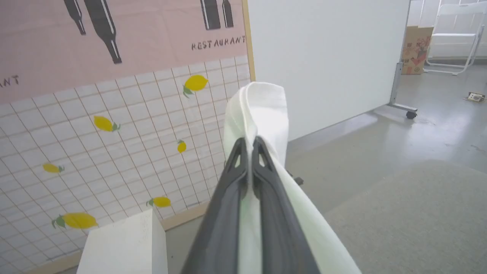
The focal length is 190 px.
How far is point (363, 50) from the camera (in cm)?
100.9
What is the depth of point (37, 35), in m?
0.381
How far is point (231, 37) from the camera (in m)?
0.547
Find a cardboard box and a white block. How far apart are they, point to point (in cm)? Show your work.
Cardboard box: pixel (418, 34), depth: about 183.9 cm
White block: pixel (124, 250), depth: about 54.1 cm
Gap in the image plane: about 254.7 cm
Depth gap = 183.9 - 54.1 = 129.8 cm
Straight-line distance = sqrt(gap in the image plane^2 + depth gap^2) = sqrt(254.7^2 + 129.8^2) = 285.9 cm
